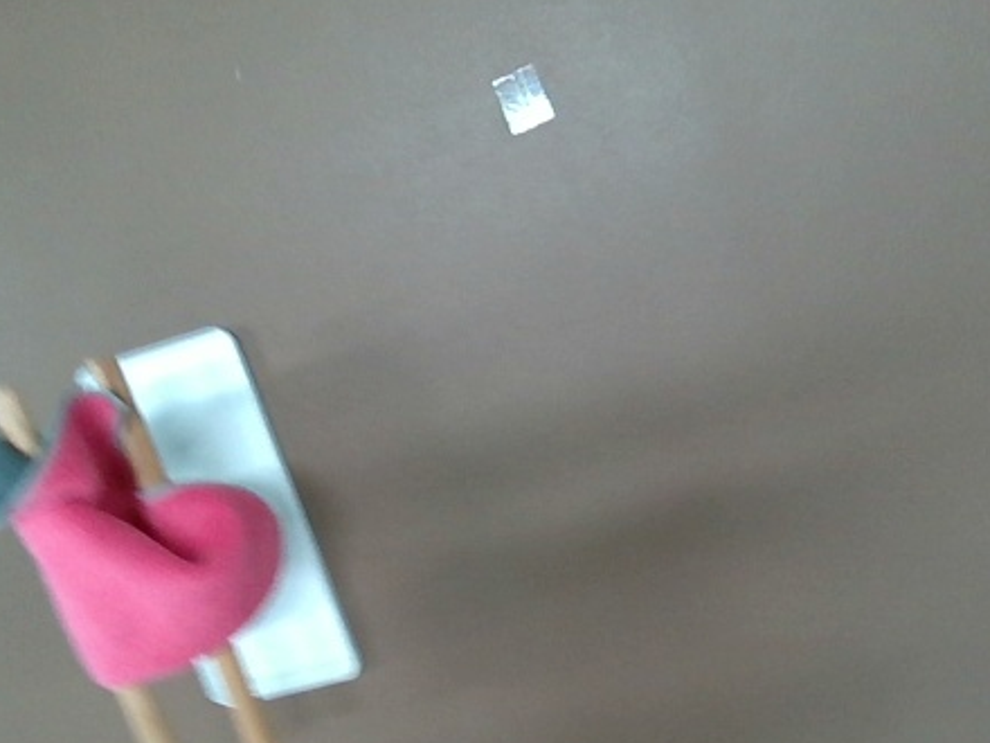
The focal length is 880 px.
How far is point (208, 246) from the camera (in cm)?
51.4
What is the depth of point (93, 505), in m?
0.421
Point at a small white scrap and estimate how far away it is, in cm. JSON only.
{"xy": [523, 97], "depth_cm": 47.4}
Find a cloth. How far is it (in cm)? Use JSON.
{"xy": [140, 568], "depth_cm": 42.2}
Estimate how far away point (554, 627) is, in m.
0.561
